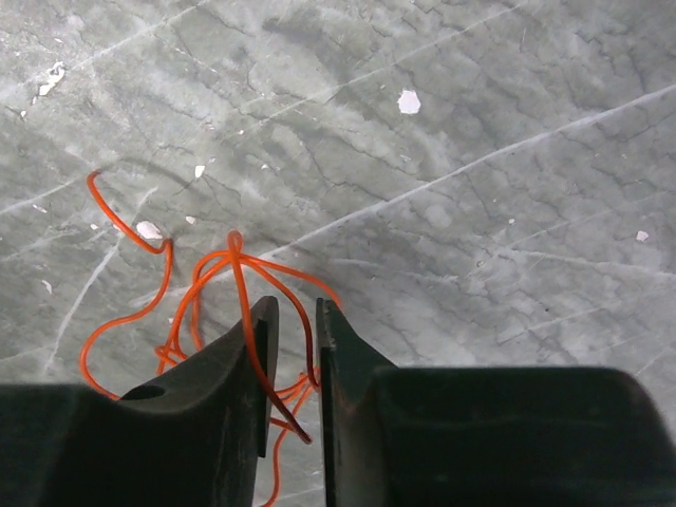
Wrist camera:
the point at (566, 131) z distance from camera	14.6 centimeters.
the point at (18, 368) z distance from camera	17.9 centimeters.
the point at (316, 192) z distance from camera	15.1 centimeters.
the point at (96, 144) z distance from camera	13.8 centimeters.
